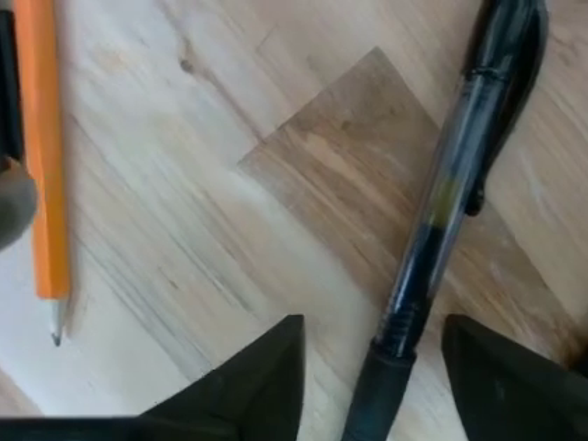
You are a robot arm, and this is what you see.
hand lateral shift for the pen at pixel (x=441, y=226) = 1.0 centimeters right
